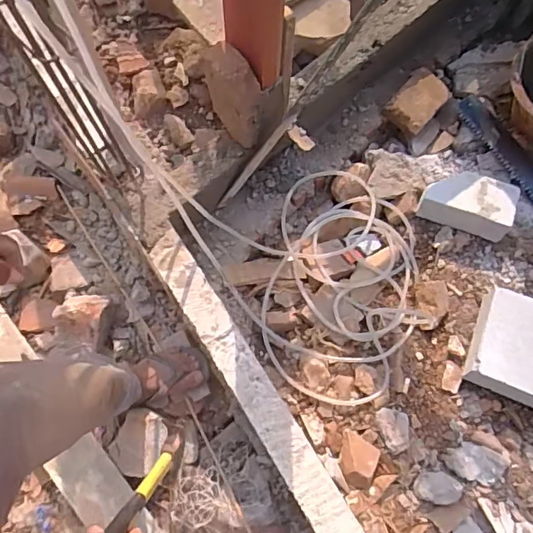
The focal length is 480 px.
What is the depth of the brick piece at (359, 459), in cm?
96.4
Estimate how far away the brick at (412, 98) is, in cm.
117.0
